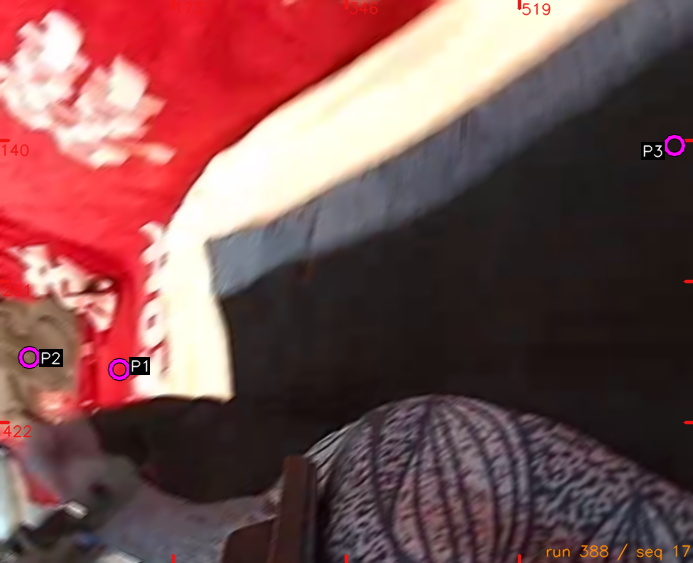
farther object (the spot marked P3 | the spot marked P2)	spot marked P2
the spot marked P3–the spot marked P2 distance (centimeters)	142
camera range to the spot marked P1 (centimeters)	91
